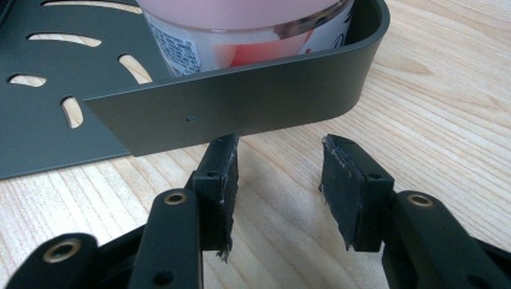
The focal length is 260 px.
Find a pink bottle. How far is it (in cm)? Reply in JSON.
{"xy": [215, 34], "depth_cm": 8.5}
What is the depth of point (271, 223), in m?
0.103
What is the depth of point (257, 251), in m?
0.098
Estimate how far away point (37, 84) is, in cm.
15.1
